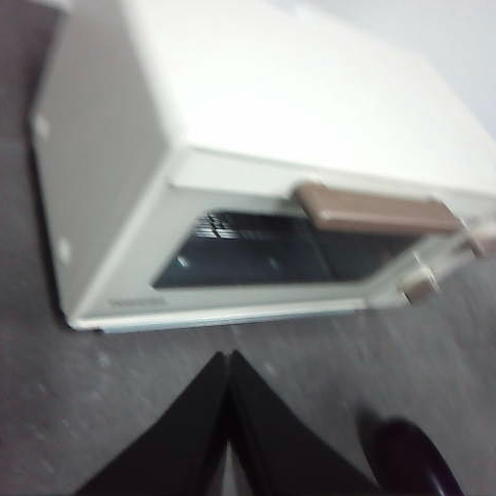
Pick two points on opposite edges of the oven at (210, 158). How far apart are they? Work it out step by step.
Physical size ≈ 39.9 cm
Edge pixels: (38, 170), (492, 139)
Apparent size = √((492 - 38)² + (170 - 139)²) = 455 px
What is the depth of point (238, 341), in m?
0.422
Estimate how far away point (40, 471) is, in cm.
28.6
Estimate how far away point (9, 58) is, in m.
0.505
